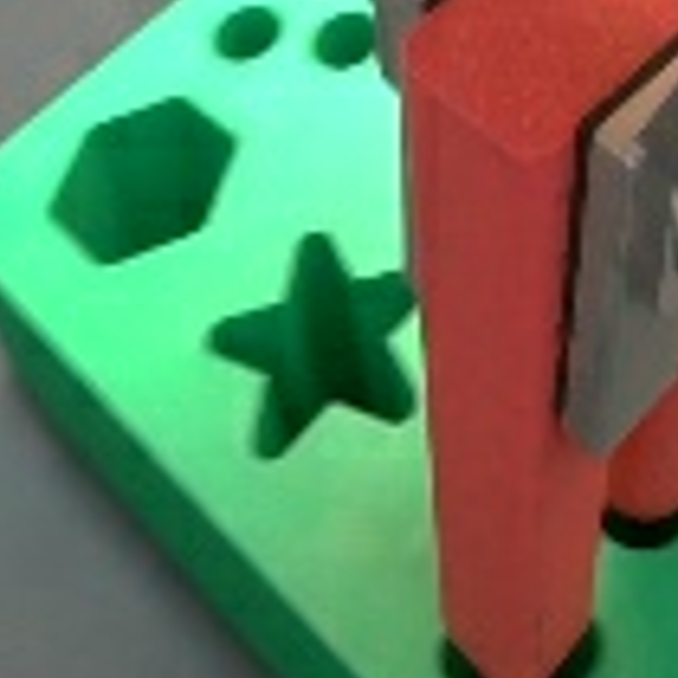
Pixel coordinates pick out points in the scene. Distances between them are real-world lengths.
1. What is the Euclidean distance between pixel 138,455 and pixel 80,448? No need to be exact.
About 7 cm
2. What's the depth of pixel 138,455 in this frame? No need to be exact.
About 25 cm
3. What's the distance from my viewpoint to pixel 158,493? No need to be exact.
About 26 cm
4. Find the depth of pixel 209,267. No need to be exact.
About 27 cm
